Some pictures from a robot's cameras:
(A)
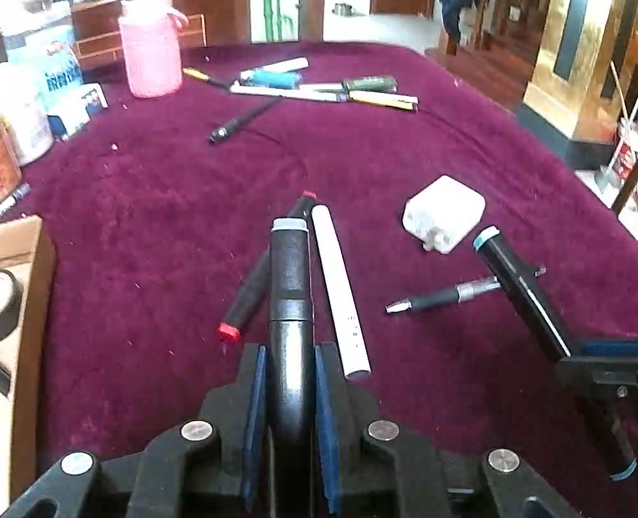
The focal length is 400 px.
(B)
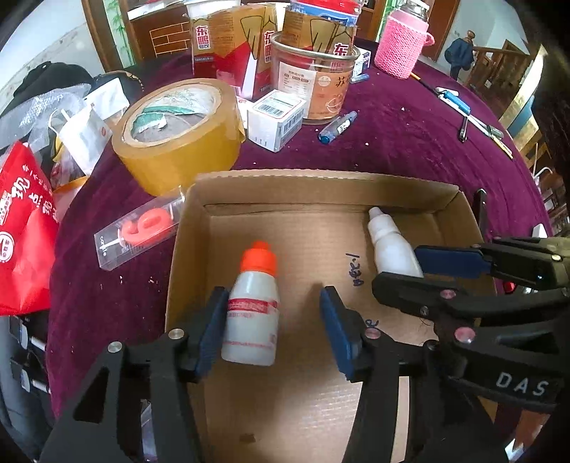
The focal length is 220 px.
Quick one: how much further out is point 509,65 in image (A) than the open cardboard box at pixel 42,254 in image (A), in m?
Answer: 2.271 metres
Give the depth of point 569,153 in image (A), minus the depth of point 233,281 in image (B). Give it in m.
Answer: 1.713 metres
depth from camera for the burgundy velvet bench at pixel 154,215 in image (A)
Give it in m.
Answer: 0.310 metres
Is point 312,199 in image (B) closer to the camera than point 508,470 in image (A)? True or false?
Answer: False
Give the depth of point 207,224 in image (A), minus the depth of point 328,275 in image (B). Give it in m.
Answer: 0.173 metres
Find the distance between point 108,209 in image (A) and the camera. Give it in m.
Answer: 0.312 metres
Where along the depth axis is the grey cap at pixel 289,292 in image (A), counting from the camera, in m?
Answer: 0.122 metres
